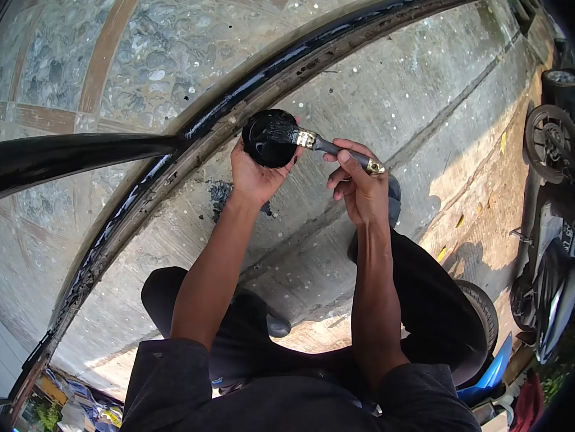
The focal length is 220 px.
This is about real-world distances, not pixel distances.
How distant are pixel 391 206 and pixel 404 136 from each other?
201 mm

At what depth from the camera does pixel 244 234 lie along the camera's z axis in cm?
33.5

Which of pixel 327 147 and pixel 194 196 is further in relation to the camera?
pixel 194 196

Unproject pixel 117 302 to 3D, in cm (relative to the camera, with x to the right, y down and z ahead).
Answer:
(-60.8, 32.5, 58.1)

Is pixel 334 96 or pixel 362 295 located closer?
pixel 362 295

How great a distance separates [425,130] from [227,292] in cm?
66.3

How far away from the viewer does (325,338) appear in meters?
0.836

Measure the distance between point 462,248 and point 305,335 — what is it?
2.629 feet

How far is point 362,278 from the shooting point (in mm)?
328

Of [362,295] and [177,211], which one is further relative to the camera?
[177,211]

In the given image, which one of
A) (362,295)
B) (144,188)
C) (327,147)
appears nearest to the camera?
(327,147)

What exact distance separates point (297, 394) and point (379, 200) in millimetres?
320

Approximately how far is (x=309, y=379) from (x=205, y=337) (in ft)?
0.706

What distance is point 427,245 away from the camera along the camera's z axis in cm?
71.9

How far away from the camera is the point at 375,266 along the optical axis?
31.2 cm

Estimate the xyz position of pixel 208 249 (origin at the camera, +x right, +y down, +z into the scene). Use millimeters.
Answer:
(-117, 50, 313)

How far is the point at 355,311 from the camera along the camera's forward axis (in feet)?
1.102

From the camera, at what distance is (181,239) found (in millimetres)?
528

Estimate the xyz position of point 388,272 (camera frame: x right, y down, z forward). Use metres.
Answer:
(0.158, 0.088, 0.310)

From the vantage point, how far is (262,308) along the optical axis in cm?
62.4

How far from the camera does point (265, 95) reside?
1.675 feet

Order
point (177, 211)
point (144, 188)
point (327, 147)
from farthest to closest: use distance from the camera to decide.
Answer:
point (177, 211) > point (144, 188) > point (327, 147)

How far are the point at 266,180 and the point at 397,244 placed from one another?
36.6 cm
